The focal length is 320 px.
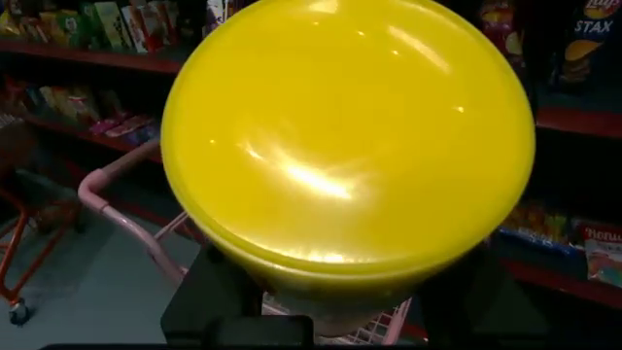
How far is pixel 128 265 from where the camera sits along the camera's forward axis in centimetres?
160.9

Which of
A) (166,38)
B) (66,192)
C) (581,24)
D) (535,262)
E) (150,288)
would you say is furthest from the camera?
(66,192)

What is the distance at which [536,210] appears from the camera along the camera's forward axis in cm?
88.8

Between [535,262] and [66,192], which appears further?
[66,192]

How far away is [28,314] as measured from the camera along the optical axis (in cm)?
146.4

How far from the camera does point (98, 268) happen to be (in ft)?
5.28

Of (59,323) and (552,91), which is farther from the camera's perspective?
(59,323)

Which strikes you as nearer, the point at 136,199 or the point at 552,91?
the point at 552,91

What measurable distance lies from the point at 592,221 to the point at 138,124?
5.845 ft

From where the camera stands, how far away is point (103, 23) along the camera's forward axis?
3.782 ft

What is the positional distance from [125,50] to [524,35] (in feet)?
4.14

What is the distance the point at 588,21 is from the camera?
0.55 metres

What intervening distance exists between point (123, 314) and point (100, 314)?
4.51 inches

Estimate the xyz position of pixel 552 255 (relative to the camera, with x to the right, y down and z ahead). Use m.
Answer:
(0.616, 0.191, 0.812)

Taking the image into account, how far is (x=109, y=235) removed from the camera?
1.75 metres

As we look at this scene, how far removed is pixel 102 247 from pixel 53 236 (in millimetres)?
358

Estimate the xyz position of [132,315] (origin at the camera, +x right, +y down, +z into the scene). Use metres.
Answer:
(-0.825, 0.612, 1.425)

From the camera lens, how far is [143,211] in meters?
1.80

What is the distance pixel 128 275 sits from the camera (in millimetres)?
1569

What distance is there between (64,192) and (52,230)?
0.39 m

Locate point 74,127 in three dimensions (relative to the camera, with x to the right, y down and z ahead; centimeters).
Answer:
(-118.5, -26.4, 154.0)

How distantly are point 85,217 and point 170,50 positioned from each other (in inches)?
52.51

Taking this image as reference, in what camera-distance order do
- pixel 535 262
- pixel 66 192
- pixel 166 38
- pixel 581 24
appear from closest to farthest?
1. pixel 581 24
2. pixel 535 262
3. pixel 166 38
4. pixel 66 192
